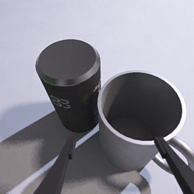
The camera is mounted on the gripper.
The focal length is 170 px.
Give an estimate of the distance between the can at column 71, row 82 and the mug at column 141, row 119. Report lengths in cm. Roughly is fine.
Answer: 14 cm
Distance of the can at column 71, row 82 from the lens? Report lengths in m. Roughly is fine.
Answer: 0.15 m
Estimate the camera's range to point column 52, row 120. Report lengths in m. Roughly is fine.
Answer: 0.26 m
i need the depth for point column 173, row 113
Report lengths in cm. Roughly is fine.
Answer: 16 cm
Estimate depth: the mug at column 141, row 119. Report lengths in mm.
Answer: 246 mm
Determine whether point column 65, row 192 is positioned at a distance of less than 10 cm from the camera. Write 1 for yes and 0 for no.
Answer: 0
